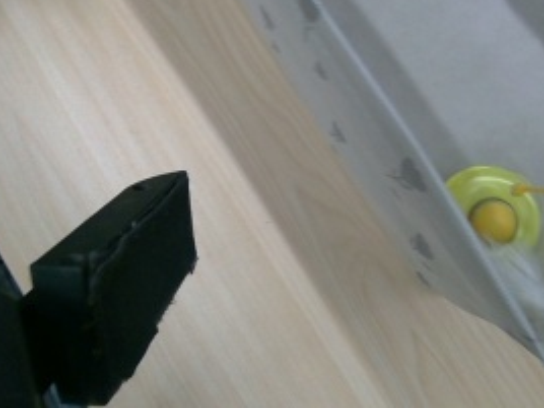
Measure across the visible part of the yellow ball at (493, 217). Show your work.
Actual size: about 3.5 cm
Edge pixels: (493, 199), (493, 242)
Size in pixels = 242 - 199 = 43 px
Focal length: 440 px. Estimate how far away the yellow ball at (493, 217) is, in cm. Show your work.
Depth = focal length * actual size / size in pixels = 440 * 3.5 / 43 = 35.8 cm
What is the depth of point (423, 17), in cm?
40.8
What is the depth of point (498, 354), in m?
0.382
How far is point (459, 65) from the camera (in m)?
0.404
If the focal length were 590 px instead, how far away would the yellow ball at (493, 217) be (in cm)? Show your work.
Depth = focal length * actual size / size in pixels = 590 * 3.5 / 43 = 48.0 cm
